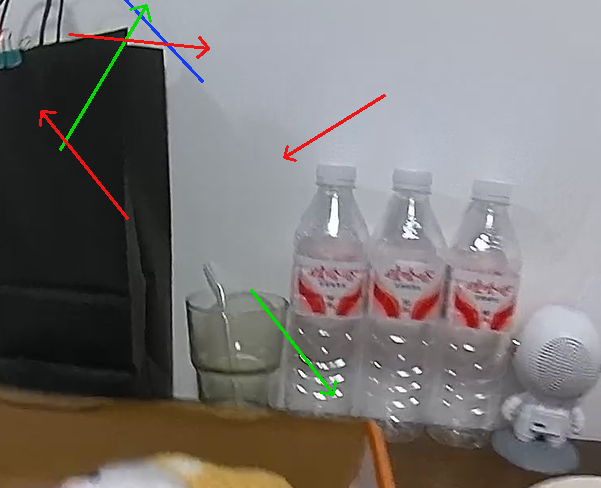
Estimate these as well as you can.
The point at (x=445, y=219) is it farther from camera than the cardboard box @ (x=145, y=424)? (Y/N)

Y

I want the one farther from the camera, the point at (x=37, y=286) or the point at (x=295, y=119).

the point at (x=295, y=119)

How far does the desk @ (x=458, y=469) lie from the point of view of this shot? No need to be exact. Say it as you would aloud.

eighteen inches

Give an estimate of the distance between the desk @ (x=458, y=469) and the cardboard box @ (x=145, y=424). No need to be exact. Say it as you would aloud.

ten inches

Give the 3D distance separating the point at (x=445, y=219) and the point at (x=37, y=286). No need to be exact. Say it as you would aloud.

fourteen inches

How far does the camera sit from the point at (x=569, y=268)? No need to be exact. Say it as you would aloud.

twenty inches

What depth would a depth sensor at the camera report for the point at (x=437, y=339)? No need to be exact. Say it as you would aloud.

nineteen inches

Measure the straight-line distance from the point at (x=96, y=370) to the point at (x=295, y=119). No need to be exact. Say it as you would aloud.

eleven inches

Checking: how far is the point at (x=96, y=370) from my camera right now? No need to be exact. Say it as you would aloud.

eighteen inches

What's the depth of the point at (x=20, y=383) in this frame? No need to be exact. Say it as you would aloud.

eighteen inches

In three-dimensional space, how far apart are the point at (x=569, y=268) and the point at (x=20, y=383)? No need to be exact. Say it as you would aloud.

nineteen inches

